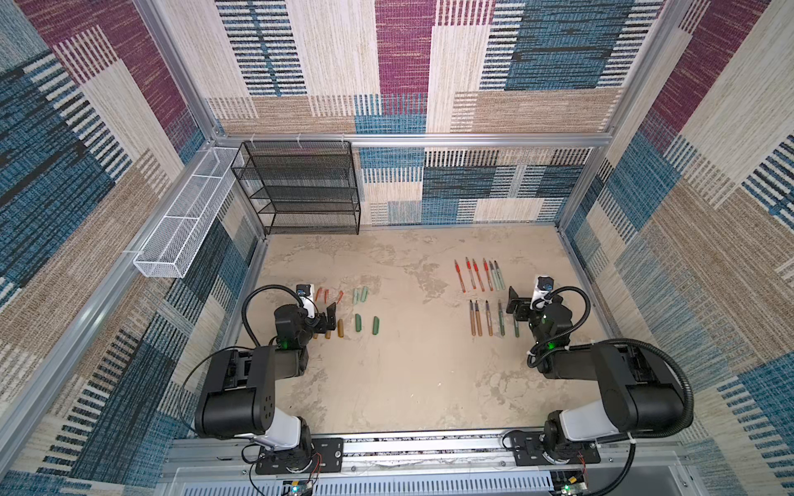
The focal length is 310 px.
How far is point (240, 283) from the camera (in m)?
1.116
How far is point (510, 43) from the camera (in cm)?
77.7
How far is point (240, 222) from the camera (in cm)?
112.7
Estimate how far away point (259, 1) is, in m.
0.700
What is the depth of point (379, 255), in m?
1.140
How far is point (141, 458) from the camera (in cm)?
68.1
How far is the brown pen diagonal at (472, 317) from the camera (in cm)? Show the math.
Real size ≈ 11.4 cm
Edge pixels: (471, 299), (474, 335)
Apparent size = √((474 - 471)² + (335 - 299)²) = 36 px
Depth = focal length · real size / apparent size = 310 · 11.4 / 36 = 98.2 cm
